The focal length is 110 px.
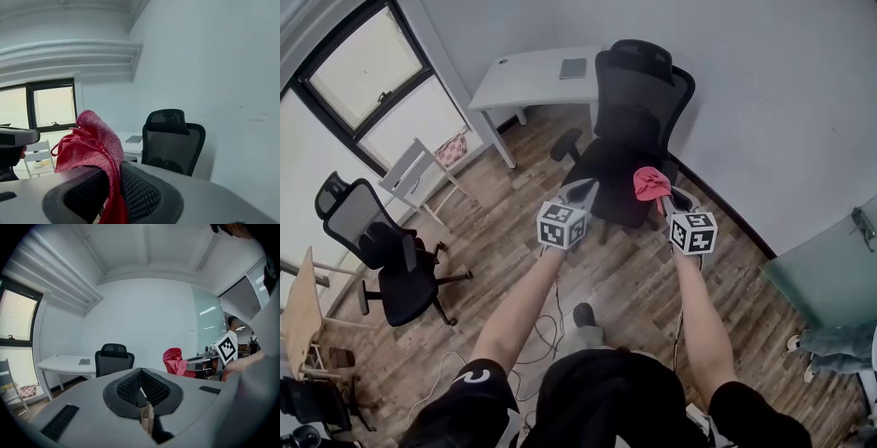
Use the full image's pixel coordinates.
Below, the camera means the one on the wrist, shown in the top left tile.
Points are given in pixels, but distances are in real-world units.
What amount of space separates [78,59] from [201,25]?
1.70 m

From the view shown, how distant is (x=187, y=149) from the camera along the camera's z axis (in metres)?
0.73

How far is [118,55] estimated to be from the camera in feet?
5.37

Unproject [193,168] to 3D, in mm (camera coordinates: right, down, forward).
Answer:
(368, 373, 668)

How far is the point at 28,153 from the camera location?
0.84 m

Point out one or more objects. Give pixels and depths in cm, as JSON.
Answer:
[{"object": "black chair", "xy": [172, 139], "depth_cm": 81.8}, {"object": "red cloth", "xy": [91, 152], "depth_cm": 9.9}]

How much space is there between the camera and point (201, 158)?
0.89 m

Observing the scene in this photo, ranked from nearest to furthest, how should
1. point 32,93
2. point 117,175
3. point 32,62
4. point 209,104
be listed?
point 117,175, point 209,104, point 32,62, point 32,93

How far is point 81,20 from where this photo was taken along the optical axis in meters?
1.37

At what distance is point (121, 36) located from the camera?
1738 mm

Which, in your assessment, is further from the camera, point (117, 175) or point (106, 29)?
point (106, 29)

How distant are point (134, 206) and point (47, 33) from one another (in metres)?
2.24

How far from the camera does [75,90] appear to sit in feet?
4.87

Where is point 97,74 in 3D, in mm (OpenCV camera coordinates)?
(-703, -639, 1677)

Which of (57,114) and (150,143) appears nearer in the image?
(150,143)

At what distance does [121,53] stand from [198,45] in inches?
47.75

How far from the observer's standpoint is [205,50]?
74.3cm

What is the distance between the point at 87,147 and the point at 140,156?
0.92 meters
